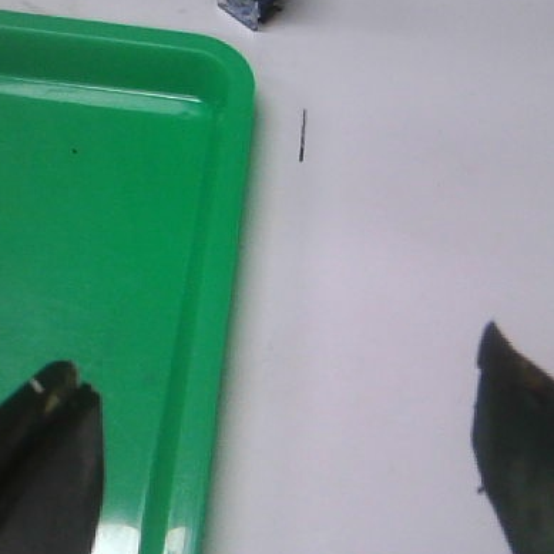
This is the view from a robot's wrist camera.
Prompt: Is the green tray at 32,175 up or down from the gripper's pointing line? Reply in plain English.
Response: In the gripper's own frame, the vertical direction toward the green tray at 32,175 is down.

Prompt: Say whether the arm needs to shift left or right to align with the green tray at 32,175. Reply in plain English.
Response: To grasp the green tray at 32,175, the jaws have to slide left.

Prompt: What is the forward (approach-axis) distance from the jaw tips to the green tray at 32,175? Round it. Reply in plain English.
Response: In the gripper's forward direction, the gap from the tips to the green tray at 32,175 measures 26 cm.

